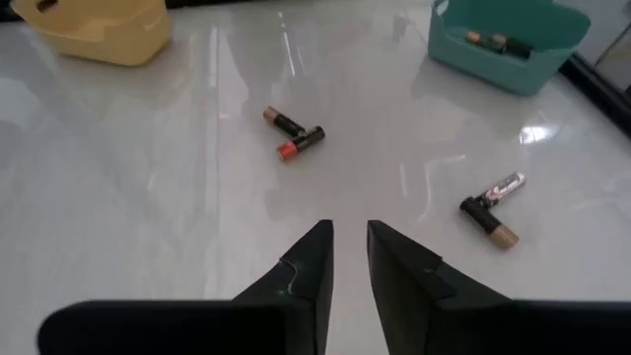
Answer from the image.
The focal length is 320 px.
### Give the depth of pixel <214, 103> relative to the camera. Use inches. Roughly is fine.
14

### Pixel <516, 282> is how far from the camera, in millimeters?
234

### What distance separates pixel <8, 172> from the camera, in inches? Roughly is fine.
12

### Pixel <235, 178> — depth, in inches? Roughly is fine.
12

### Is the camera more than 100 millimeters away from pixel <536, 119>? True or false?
true

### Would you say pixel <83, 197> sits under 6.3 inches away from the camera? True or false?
false

